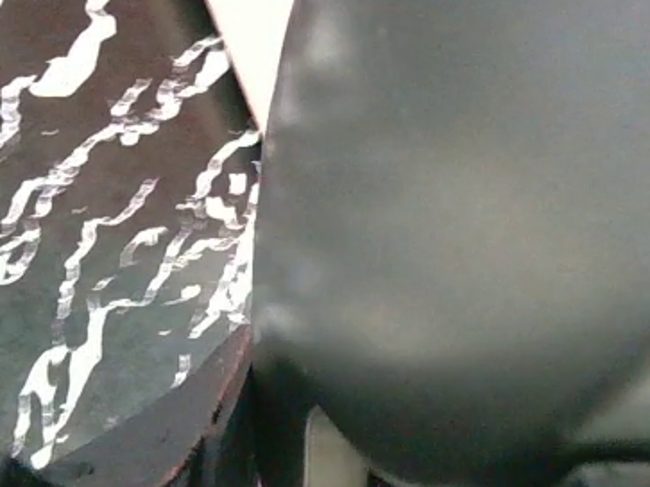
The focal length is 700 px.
depth reading for point (425, 403): 7cm
estimated depth of point (362, 99): 8cm
camera-nearest of point (77, 439) and point (498, 382): Point (498, 382)
distance from camera to point (409, 459): 7cm
distance camera to point (555, 15): 6cm
